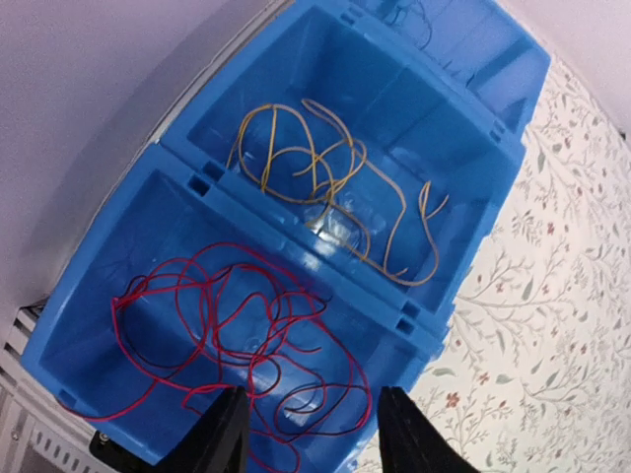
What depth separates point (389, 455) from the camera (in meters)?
0.078

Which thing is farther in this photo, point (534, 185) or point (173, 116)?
point (534, 185)

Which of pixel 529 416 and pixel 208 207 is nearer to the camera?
pixel 208 207

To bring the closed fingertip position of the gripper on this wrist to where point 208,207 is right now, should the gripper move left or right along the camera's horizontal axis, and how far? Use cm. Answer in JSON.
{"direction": "left", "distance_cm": 5.4}

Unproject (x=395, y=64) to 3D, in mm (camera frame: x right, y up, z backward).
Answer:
(58, 116, -208)

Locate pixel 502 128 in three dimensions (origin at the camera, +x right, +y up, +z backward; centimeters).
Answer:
(14.3, 7.8, -21.8)

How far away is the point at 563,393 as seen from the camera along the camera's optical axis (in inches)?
13.61

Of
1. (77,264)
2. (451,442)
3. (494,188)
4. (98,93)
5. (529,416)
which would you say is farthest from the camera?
(529,416)

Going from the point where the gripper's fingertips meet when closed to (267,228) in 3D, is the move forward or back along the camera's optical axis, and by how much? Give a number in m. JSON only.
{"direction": "forward", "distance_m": 0.074}

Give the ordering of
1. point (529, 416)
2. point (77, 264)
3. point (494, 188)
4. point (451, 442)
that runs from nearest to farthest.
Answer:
point (77, 264) → point (494, 188) → point (451, 442) → point (529, 416)

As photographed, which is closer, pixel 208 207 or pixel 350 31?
pixel 208 207

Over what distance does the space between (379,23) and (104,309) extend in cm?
27.9

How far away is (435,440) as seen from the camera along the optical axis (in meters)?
0.061

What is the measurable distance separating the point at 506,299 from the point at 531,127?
0.769 feet

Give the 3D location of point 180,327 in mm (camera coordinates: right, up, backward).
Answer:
(-108, -79, -255)

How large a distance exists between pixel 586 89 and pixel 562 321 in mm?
421

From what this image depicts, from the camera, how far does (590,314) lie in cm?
37.0

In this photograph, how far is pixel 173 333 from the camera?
0.830 feet

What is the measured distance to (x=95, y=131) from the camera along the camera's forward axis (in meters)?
0.224

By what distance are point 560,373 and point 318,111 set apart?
1.495 feet

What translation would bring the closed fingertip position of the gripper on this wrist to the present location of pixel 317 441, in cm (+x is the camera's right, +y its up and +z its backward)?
(0.4, -12.9, -15.7)

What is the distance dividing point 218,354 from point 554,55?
65.9 cm

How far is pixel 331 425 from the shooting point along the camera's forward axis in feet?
0.834

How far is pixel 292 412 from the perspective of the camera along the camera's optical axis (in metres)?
0.266

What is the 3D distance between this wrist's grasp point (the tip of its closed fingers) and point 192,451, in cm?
4.4

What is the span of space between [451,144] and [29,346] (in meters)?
0.319

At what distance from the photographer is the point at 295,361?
27.2 centimetres
